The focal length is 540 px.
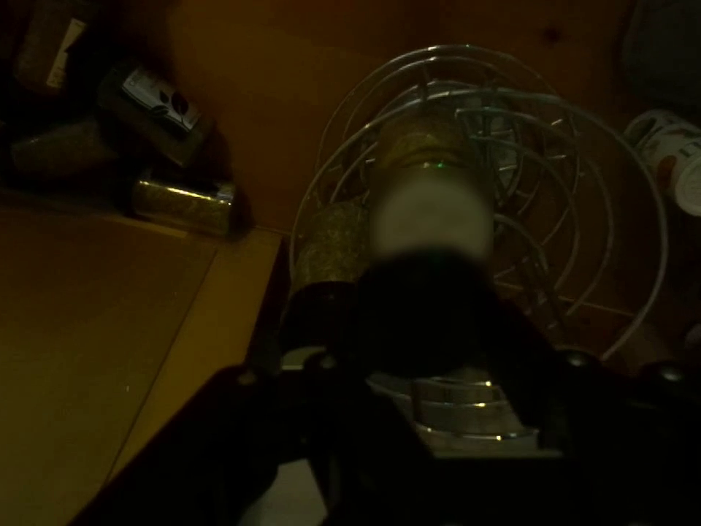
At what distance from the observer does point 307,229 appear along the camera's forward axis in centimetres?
26.7

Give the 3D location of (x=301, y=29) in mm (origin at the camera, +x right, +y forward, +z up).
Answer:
(-34, 368, 161)

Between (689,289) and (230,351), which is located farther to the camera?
(689,289)

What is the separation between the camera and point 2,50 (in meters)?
0.379

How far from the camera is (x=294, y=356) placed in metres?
0.184

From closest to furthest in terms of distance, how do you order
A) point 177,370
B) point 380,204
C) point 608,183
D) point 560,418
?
point 560,418, point 380,204, point 177,370, point 608,183

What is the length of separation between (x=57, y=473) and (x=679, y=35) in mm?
440

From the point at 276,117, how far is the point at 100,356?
0.210 metres

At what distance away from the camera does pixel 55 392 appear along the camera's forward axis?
27.7 cm

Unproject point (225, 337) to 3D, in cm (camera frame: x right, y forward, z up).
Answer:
(-7.9, 33.6, -4.7)

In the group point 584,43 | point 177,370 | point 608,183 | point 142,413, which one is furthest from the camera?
point 608,183

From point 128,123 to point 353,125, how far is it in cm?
16.1

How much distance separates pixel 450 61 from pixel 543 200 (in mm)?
134

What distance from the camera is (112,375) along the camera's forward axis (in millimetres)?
294

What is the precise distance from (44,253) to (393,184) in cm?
28.9

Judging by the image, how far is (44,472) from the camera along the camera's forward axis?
0.242 metres

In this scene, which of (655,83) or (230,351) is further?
(655,83)

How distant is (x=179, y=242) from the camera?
405 mm

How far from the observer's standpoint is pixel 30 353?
0.293 metres

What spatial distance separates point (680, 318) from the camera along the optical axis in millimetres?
453

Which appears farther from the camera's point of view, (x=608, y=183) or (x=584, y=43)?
(x=608, y=183)

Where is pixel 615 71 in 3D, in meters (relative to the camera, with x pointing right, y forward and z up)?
(0.181, 0.377, 0.131)

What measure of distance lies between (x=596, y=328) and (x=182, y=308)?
36.0cm
